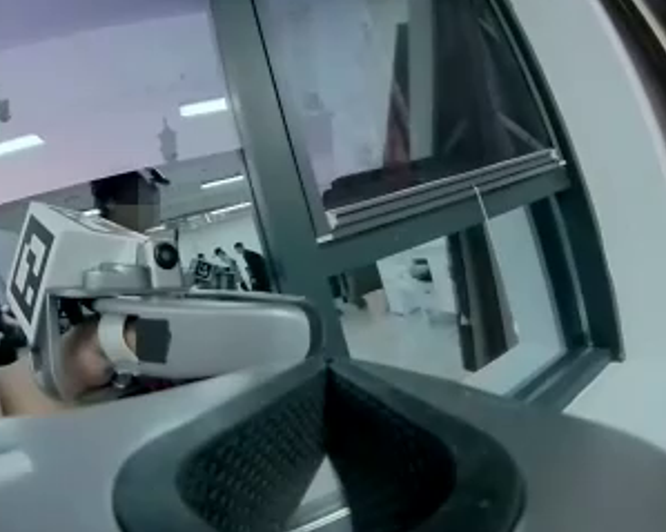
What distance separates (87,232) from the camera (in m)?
0.158

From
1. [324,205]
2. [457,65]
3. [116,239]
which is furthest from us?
[457,65]

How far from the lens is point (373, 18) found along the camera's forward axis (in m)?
0.747

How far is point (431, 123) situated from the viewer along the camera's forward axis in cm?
79.3

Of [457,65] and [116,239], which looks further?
[457,65]

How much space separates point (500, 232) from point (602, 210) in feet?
1.383

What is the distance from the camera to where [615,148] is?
2.440 feet

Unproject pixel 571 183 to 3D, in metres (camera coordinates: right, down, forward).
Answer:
(0.744, -0.229, 0.899)

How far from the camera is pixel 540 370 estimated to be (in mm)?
1053

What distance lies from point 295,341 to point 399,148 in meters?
0.717

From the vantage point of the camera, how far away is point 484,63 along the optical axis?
86.1 cm

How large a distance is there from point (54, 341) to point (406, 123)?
80.5 cm

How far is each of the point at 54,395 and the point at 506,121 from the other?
1100 millimetres

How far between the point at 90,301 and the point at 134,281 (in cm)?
2.6

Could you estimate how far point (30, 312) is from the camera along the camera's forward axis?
148 millimetres

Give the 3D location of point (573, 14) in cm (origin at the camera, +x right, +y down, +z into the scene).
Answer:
(70.8, -68.9, 67.3)

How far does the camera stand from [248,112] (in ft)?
1.878

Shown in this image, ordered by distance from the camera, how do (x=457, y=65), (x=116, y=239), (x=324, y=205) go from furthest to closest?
1. (x=457, y=65)
2. (x=324, y=205)
3. (x=116, y=239)

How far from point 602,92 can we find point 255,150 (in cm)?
95.2

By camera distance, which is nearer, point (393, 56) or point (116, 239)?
point (116, 239)

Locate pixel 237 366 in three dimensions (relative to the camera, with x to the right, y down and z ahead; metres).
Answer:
(-0.038, 0.041, 0.133)

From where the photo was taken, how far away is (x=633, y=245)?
2.607ft

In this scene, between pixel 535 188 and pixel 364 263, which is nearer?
pixel 364 263
